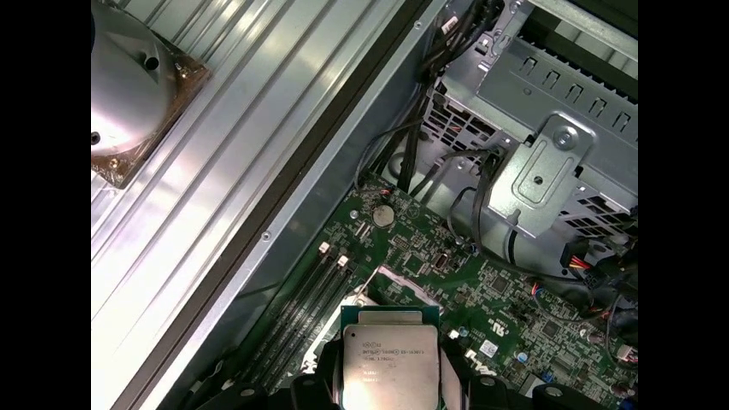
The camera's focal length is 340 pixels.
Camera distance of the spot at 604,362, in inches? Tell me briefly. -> It's about 11.6 inches away.
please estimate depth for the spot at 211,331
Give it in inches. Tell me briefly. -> Its depth is about 6.6 inches.
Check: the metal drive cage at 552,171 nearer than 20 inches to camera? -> yes
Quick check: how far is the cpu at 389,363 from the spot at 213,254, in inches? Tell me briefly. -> Somewhere around 10.5 inches.
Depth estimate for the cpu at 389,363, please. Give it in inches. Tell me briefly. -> That's 5.9 inches.
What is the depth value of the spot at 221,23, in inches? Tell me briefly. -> That's 14.8 inches.
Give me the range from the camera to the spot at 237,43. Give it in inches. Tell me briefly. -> I'd estimate 14.6 inches.
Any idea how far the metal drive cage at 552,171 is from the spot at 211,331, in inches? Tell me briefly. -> Just about 9.3 inches.
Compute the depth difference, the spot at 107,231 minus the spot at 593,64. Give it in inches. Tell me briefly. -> Something like 4.6 inches.
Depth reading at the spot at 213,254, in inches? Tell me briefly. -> The spot at 213,254 sits about 14.0 inches away.
